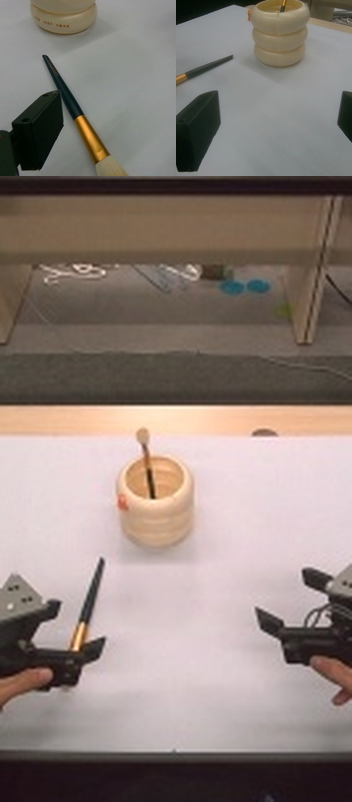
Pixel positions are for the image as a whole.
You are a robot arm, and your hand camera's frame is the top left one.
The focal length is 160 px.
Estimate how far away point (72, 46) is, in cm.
23.0
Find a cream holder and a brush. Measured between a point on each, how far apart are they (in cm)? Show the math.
Cream holder: pixel (64, 16), depth ≈ 21.6 cm
Brush: pixel (78, 116), depth ≈ 15.7 cm
Difference in the image plane ≈ 12.9 cm
Depth difference = 21.6 − 15.7 = 5.9 cm
Straight-line distance = √(difference in the image plane² + depth difference²) = √(12.9² + 5.9²) = 14.2 cm
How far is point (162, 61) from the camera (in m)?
0.234
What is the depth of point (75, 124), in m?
0.160
